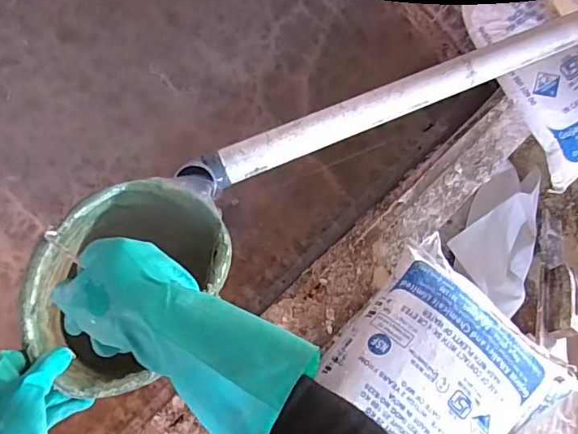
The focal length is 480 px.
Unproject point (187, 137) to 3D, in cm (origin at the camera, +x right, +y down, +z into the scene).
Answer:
(-27.5, -21.7, 132.4)

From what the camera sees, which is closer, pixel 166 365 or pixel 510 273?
pixel 166 365

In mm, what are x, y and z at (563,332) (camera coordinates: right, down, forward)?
(710, 299, 1207)

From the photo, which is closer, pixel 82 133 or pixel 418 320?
pixel 418 320

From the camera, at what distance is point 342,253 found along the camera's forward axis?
1165mm

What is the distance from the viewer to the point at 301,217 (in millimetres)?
1417

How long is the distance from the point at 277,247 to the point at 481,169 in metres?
0.594

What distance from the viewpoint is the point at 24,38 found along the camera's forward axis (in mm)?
1292

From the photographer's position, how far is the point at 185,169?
763 mm

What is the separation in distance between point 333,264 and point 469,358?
36.9 cm

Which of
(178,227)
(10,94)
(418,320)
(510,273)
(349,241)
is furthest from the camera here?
(510,273)

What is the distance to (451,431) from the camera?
0.993 meters

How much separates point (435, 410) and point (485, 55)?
71.3 cm

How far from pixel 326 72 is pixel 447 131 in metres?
0.402

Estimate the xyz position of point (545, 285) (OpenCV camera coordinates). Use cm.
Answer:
(73.3, 19.7, 133.0)

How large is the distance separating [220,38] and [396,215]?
710mm

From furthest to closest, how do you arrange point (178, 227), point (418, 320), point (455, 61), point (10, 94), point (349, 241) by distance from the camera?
point (10, 94) > point (349, 241) > point (418, 320) > point (455, 61) > point (178, 227)

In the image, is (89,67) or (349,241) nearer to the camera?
(349,241)

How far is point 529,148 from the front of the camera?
1557 millimetres

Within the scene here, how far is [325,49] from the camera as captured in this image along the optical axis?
1.396 meters

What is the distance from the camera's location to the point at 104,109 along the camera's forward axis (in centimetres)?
134.7

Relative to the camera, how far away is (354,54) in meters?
1.451

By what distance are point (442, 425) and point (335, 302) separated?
35.8 cm
